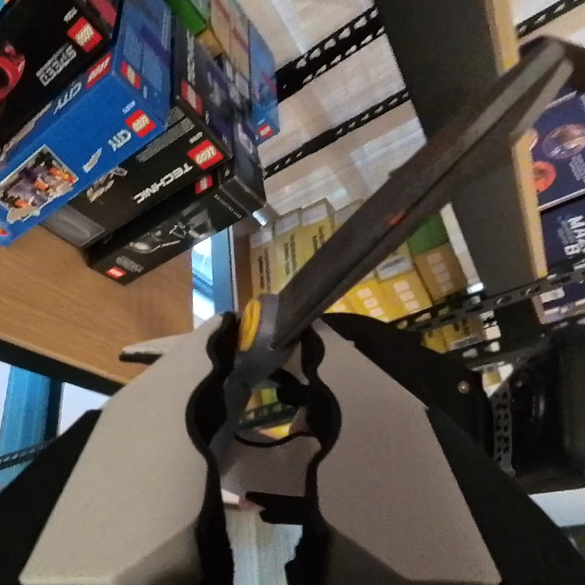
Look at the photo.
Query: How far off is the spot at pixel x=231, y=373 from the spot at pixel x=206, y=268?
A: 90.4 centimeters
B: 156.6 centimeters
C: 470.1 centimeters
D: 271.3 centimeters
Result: B
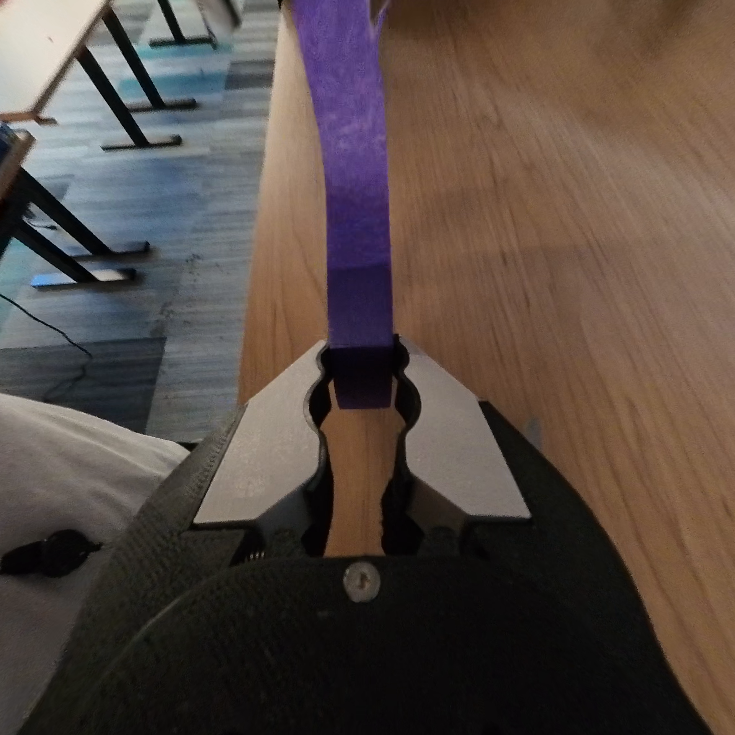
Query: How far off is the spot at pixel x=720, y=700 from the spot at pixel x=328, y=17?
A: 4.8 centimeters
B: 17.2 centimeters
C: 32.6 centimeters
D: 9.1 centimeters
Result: C
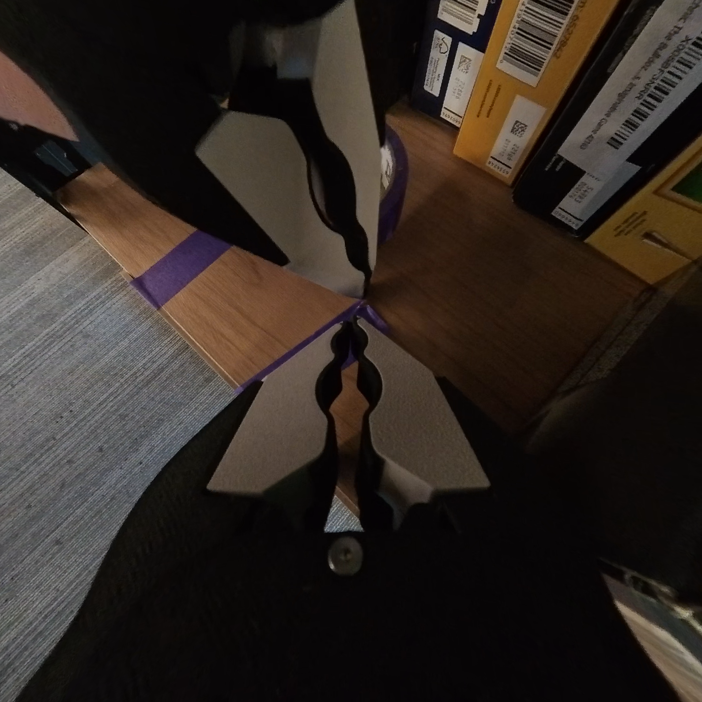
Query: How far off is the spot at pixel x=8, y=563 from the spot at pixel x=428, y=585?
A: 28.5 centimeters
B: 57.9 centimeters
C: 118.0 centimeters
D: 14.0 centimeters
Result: C
